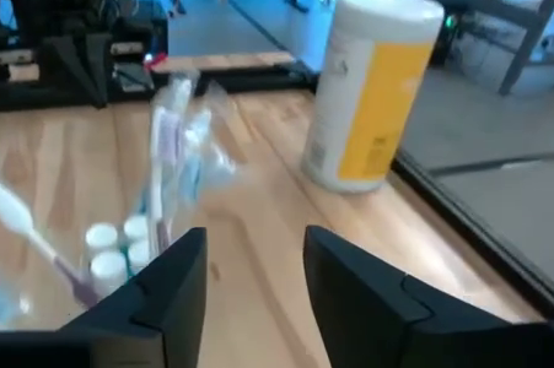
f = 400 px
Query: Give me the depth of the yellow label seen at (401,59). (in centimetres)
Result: ~39.0 centimetres
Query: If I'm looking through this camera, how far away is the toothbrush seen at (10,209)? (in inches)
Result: ~7.6 inches
